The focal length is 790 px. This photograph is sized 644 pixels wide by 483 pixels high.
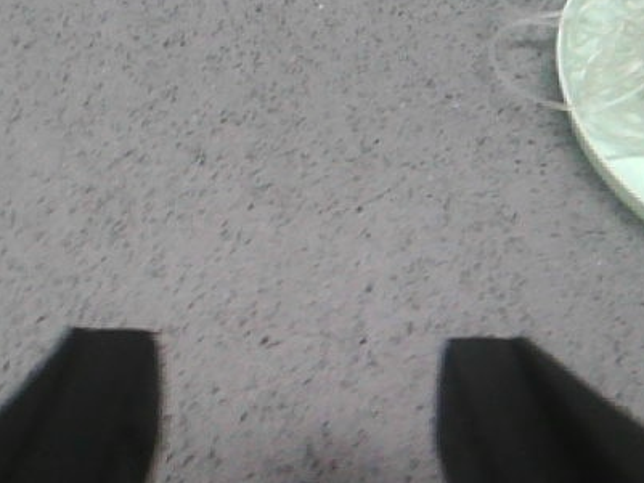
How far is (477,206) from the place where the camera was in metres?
0.297

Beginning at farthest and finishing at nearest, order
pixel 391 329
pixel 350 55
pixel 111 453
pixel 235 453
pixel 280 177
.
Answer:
1. pixel 350 55
2. pixel 280 177
3. pixel 391 329
4. pixel 235 453
5. pixel 111 453

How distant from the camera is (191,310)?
0.904 feet

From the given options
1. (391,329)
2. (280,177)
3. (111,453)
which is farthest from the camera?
(280,177)

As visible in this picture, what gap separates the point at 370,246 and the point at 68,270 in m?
0.109

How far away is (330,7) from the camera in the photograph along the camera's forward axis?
1.148 ft

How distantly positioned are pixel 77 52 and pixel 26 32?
27 millimetres

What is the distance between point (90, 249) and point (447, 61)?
165mm

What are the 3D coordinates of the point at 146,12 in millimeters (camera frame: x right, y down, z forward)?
(-79, -103, 349)

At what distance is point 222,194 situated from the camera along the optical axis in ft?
0.983

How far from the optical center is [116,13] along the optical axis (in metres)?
0.349

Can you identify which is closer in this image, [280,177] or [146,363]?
[146,363]

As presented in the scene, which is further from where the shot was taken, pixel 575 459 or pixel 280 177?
pixel 280 177

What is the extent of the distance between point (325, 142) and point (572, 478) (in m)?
0.235

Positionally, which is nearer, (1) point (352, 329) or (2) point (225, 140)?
(1) point (352, 329)

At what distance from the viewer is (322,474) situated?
24.8 cm

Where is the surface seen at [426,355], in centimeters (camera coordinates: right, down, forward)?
(3.5, 3.8, 26.7)

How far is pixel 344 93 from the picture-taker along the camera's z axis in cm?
32.5

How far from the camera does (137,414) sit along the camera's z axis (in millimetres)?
100

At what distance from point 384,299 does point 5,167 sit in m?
0.156

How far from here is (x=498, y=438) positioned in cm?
9.4

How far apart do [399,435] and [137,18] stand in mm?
215

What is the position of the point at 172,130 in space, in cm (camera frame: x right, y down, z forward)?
(-6.0, -4.5, 31.5)
